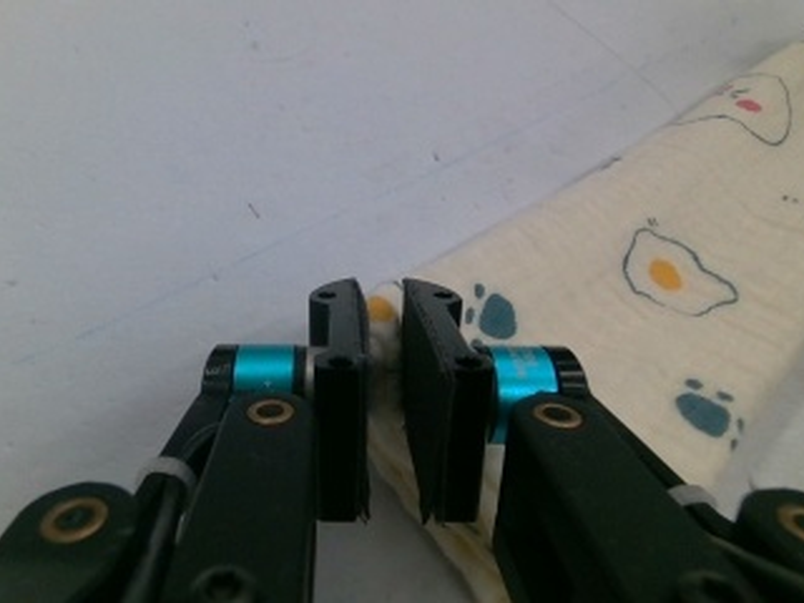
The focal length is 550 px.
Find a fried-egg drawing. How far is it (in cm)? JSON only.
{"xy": [672, 280], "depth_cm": 13.4}
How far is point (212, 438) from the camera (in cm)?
7.5
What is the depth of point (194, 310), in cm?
12.7
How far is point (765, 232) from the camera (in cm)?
15.8
